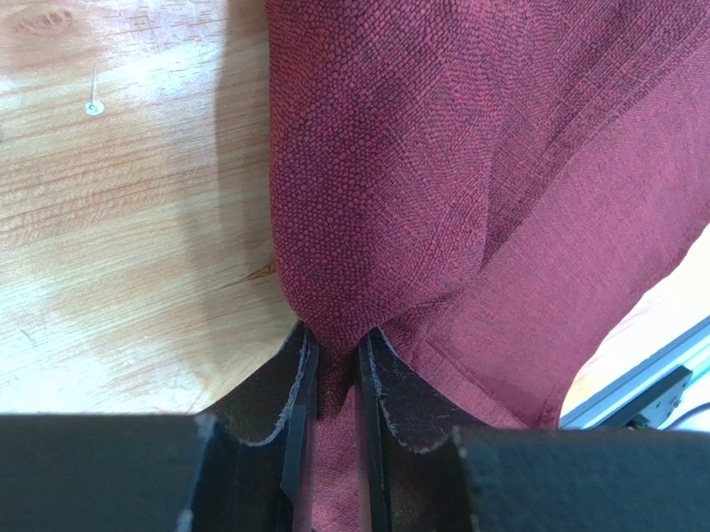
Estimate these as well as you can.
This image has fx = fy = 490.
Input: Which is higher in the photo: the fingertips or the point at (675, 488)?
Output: In the photo, the fingertips appear higher than the point at (675, 488).
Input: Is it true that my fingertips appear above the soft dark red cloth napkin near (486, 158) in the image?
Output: No.
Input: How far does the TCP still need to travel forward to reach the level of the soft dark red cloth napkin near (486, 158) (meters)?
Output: Still 0.03 m.
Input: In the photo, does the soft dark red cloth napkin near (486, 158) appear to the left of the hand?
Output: no
